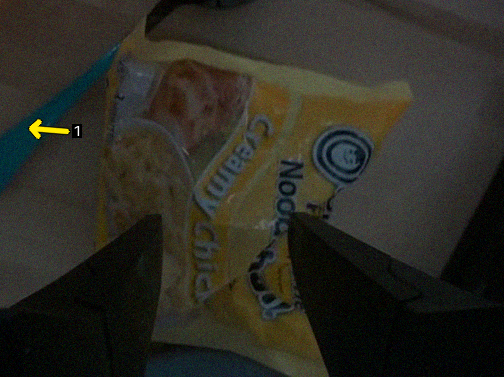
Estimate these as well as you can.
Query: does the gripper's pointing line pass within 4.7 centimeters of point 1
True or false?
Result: false
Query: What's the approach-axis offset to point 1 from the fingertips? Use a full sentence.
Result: In the gripper's forward direction, the gap from the tips to point 1 measures 6.7 centimeters.
